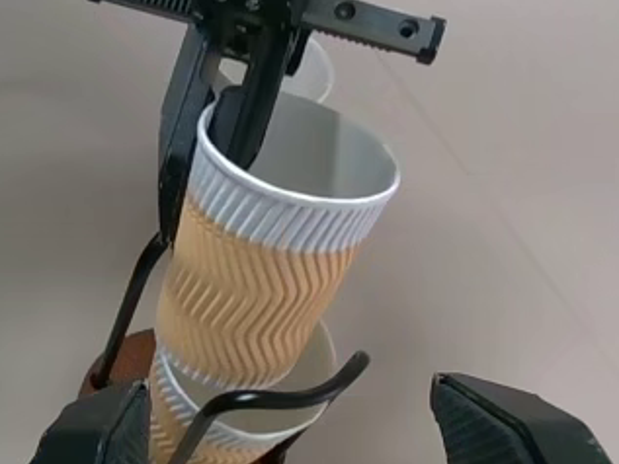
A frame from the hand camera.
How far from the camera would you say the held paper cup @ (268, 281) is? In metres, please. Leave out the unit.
0.244
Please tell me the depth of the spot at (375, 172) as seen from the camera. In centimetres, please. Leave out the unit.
27.1
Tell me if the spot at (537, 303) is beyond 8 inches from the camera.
yes
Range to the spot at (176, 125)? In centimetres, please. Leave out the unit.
26.1
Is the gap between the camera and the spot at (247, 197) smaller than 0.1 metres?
no
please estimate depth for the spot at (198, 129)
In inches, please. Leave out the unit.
10.1
